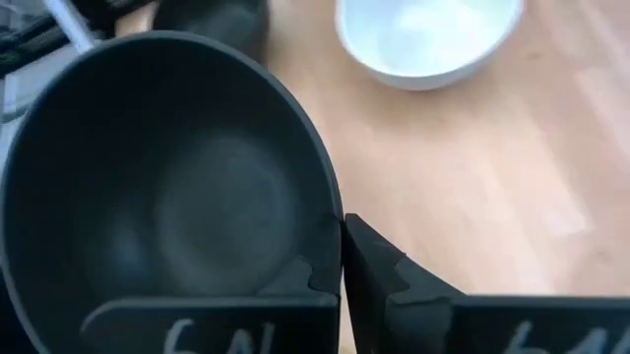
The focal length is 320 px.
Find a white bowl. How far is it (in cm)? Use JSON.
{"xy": [423, 42], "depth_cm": 33.6}
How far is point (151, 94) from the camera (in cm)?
14.1
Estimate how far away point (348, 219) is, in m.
0.097
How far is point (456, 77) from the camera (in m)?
0.266
